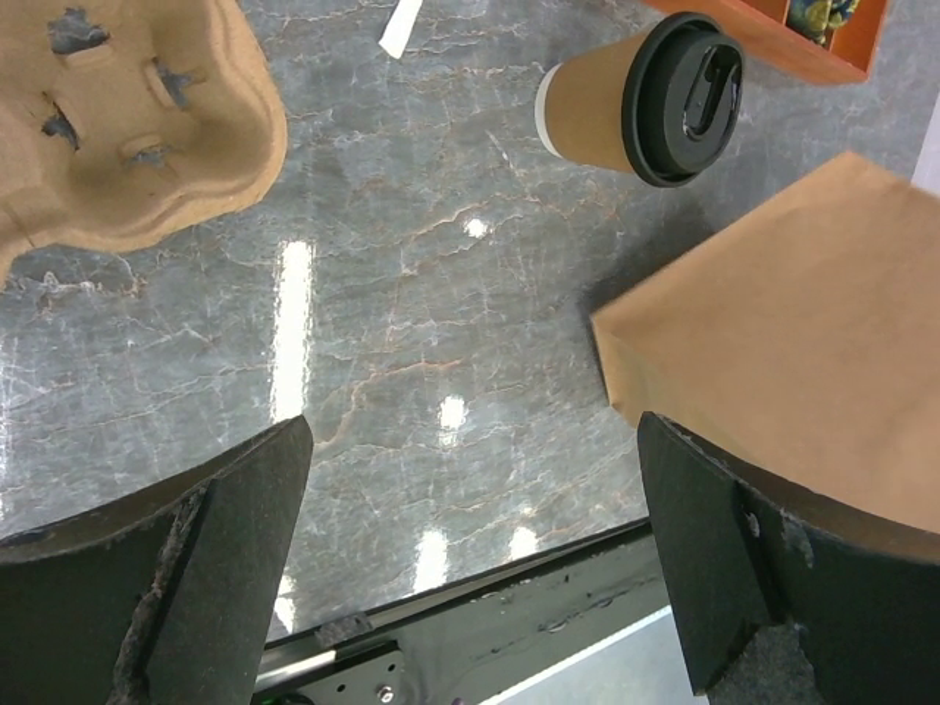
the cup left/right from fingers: 8.9 cm right.
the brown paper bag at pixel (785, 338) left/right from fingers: 19.4 cm right.
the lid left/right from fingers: 11.0 cm right.
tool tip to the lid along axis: 22.0 cm.
